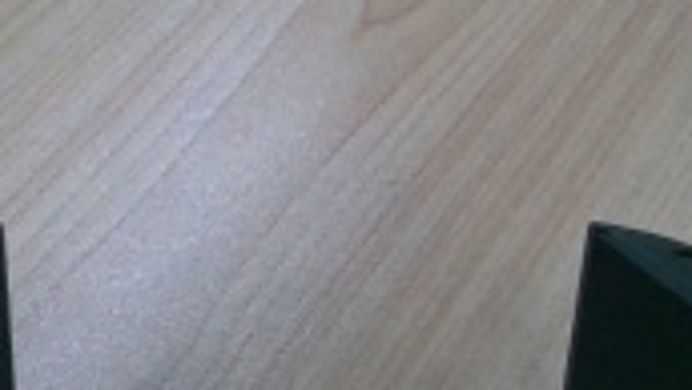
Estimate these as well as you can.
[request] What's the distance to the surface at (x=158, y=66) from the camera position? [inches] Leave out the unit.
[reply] 5.8
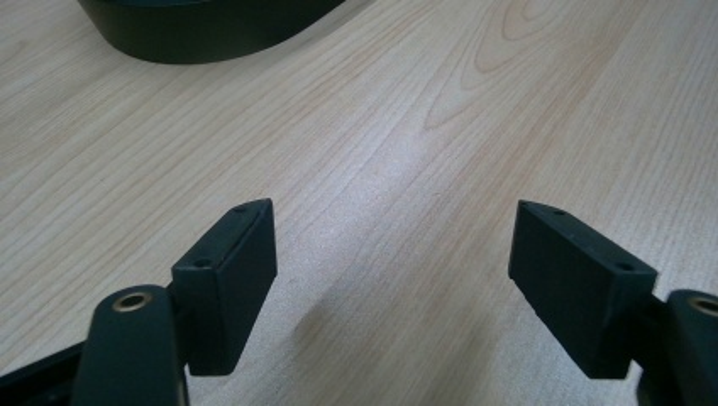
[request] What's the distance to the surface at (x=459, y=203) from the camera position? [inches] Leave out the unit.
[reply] 5.4
